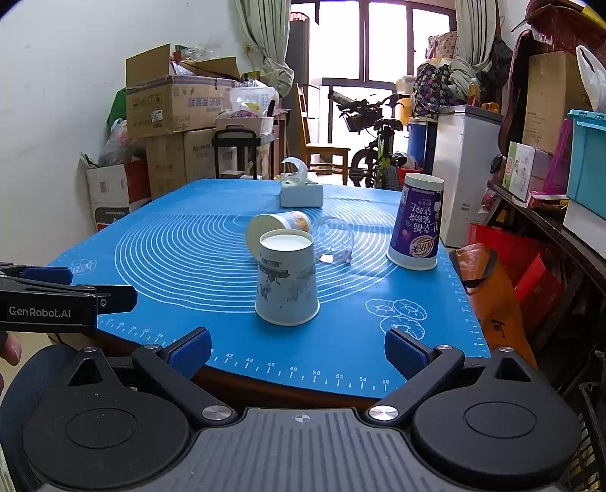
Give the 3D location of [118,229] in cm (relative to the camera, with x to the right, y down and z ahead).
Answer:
(-38.0, -7.8, 50.1)

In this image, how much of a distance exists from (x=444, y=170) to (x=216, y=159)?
1.353 m

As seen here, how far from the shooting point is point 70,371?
0.060 m

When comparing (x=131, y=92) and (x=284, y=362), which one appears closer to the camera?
(x=284, y=362)

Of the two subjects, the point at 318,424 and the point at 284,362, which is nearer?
the point at 318,424

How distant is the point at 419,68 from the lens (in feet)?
5.651

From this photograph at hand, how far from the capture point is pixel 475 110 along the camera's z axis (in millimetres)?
1084

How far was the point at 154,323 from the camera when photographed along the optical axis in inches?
10.47

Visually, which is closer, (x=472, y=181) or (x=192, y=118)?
(x=192, y=118)

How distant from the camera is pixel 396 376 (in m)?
0.216

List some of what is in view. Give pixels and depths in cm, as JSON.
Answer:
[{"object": "tabletop", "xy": [264, 390], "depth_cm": 21.2}]

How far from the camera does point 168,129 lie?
865 mm

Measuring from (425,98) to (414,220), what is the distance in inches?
77.09

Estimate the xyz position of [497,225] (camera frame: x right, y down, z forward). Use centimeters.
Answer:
(89.7, -18.7, 106.4)

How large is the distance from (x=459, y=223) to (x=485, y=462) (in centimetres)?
162.3

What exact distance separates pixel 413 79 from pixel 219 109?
204.5cm

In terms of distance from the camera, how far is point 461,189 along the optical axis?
4.288ft

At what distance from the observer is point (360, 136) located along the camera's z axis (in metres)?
2.901
